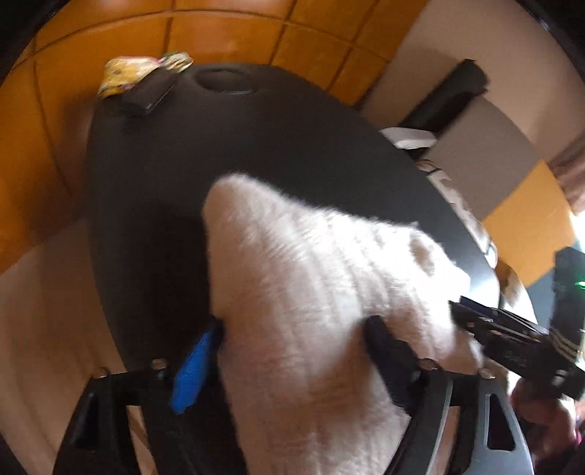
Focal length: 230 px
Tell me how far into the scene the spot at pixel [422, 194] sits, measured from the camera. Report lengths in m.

approx. 0.34m

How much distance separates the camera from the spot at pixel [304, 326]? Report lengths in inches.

approx. 4in

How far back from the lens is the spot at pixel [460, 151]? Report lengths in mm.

approx. 598mm

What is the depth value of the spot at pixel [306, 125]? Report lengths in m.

approx. 0.32m

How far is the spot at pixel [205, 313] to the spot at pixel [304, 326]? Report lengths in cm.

approx. 8cm

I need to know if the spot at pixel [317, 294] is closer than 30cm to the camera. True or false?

true

